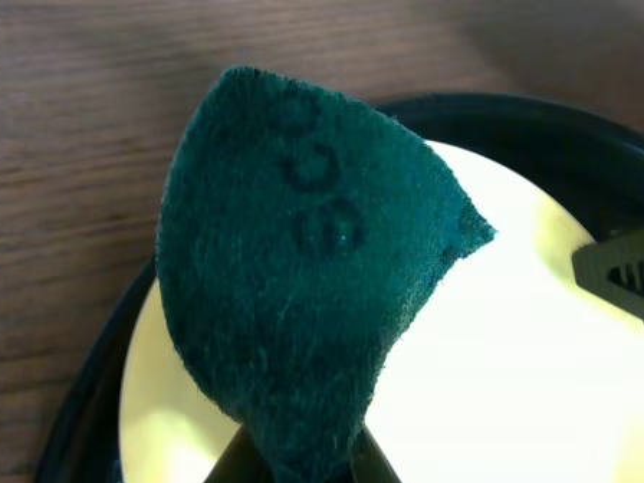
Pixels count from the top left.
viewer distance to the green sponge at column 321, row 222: 0.068m
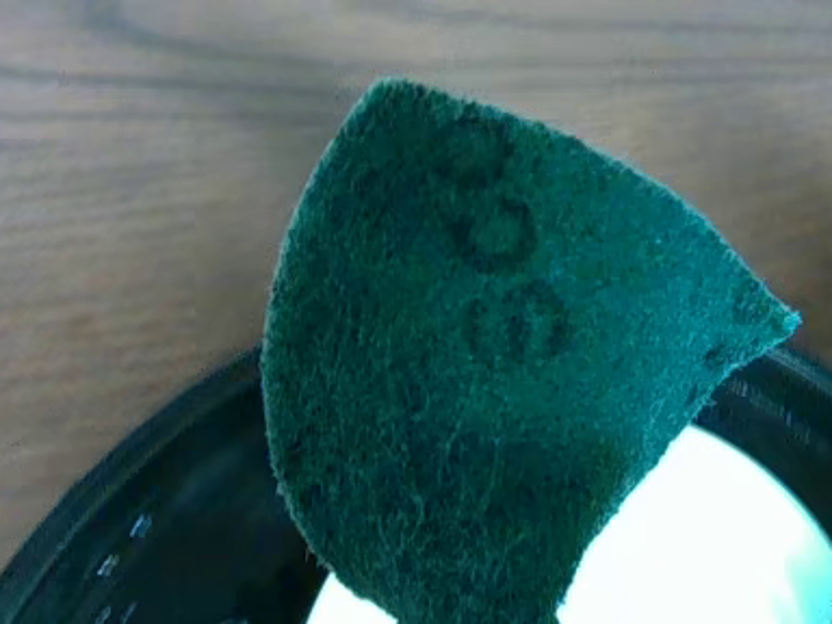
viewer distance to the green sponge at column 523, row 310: 0.074m
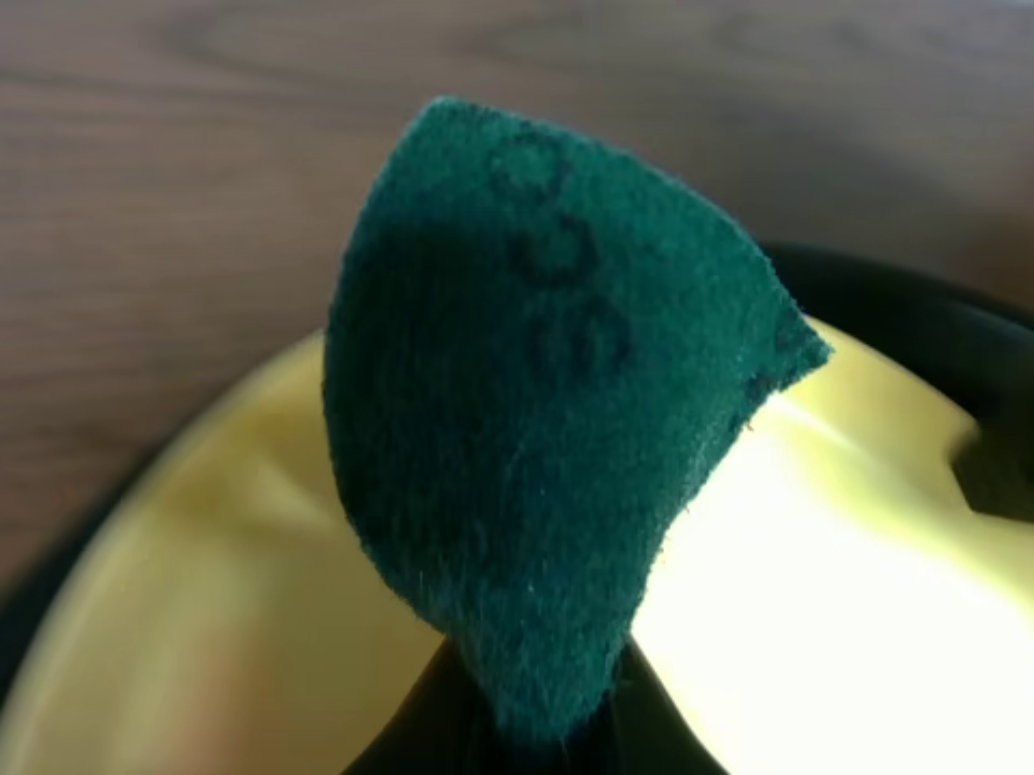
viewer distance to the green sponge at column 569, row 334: 0.068m
